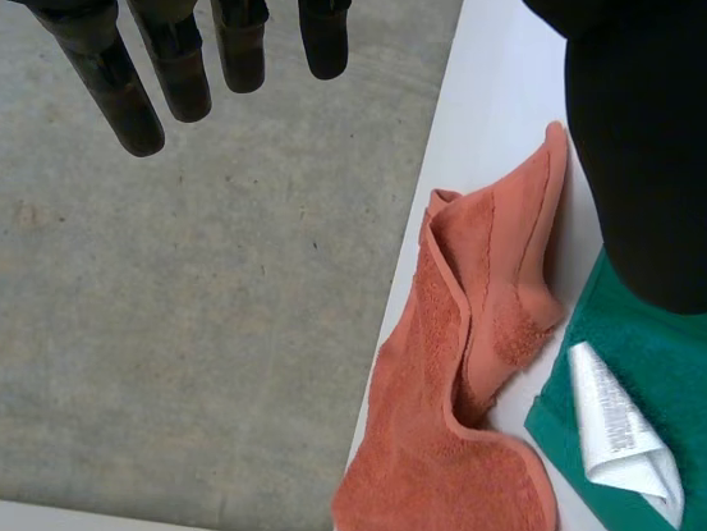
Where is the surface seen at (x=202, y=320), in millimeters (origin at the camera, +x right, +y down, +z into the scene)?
(-173, 63, 569)

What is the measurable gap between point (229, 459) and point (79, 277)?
0.895 feet

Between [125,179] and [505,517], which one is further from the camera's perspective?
[125,179]

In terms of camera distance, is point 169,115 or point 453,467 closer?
point 453,467

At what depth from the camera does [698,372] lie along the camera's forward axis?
0.162 m

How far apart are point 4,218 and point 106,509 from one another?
13.83 inches

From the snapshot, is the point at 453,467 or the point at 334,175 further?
the point at 334,175

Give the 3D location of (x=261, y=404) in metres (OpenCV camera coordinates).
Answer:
(-0.110, 0.166, 0.592)

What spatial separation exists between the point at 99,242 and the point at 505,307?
45.7cm

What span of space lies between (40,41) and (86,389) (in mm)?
376

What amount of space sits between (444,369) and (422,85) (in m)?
0.381

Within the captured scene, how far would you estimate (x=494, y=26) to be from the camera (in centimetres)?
44.5

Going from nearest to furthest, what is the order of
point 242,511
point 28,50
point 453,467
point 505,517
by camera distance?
point 505,517 < point 453,467 < point 28,50 < point 242,511

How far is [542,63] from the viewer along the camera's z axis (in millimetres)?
334

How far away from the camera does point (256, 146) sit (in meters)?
0.556

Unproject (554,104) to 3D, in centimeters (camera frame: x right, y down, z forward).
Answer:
(12.2, -9.8, 30.8)

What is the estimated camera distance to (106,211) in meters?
0.537

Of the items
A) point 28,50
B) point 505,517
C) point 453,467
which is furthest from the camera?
point 28,50

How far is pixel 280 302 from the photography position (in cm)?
58.1

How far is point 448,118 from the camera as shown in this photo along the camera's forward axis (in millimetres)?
523

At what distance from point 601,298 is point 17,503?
63.2 centimetres

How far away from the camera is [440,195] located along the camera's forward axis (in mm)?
405

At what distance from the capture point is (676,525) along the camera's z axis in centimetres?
15.8
